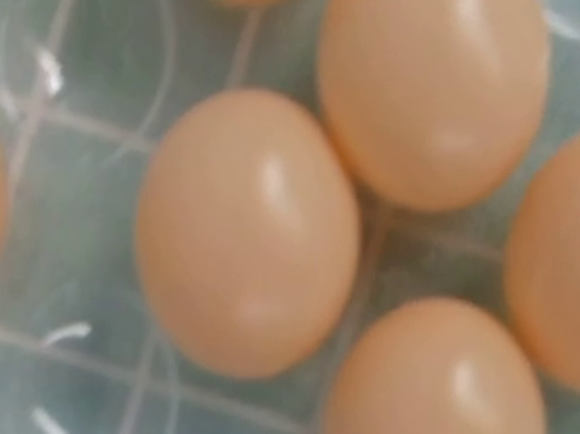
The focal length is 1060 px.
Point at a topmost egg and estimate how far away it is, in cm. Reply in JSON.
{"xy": [434, 33], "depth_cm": 17.6}
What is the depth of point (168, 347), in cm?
22.7
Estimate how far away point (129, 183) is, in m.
0.226
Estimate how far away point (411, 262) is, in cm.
22.3
